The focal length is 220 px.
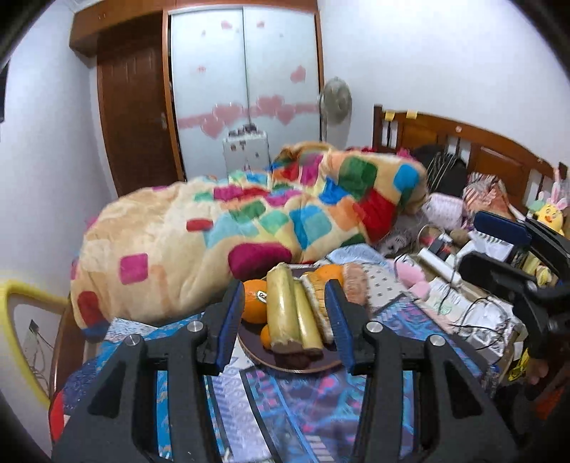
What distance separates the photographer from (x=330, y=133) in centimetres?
197.2

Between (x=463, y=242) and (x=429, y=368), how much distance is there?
88.2cm

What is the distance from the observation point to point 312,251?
57.8cm

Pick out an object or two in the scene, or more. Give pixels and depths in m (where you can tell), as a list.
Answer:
- wooden headboard (496,164)
- bunched multicoloured blanket (249,221): 0.650 m
- dark round plate (285,362): 0.229 m

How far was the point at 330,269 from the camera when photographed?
31.7cm

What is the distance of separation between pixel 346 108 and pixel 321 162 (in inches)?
45.65

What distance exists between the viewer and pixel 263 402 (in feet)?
0.642

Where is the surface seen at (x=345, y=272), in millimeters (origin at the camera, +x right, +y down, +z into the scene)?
(83, 60, 294)

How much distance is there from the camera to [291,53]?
1632mm

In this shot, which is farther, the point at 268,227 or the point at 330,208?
the point at 330,208

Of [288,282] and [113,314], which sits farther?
[113,314]

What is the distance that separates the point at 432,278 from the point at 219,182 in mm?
995

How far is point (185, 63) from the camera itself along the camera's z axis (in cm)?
135.4

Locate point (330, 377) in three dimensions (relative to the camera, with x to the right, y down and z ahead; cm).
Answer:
(5.4, 17.8, 21.6)

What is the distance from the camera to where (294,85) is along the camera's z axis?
1.817m

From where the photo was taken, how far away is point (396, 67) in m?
1.092

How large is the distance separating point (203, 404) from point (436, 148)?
4.716 feet

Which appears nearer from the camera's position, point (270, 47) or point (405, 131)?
point (405, 131)
